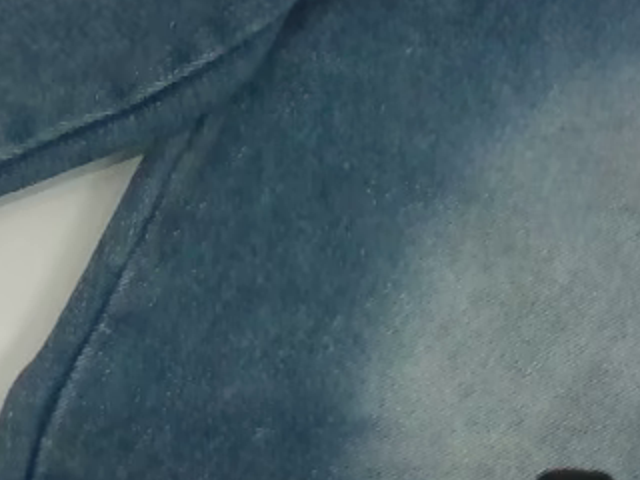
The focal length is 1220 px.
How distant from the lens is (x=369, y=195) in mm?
309

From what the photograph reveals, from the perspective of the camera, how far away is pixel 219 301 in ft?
0.988

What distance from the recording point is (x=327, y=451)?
0.984 ft

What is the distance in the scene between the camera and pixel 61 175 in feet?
1.027

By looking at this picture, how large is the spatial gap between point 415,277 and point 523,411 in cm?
4.3

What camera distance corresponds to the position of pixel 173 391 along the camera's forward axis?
0.971 ft

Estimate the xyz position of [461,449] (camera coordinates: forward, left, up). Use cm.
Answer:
(30.6, -3.5, -5.2)

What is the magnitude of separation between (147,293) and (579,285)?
0.110 m

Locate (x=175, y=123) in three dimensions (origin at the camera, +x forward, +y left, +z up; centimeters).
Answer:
(30.7, 3.6, 2.9)

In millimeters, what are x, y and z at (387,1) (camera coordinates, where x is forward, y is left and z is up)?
(314, -17, 60)

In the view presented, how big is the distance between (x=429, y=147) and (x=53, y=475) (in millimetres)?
124

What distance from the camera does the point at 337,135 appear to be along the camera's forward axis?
309 mm

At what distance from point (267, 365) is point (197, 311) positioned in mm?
22

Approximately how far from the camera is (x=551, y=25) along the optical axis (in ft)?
1.054

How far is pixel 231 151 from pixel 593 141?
0.095 meters

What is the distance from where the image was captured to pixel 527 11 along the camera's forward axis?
31.9cm

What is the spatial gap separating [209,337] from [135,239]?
3.1cm

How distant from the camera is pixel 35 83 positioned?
0.305 m
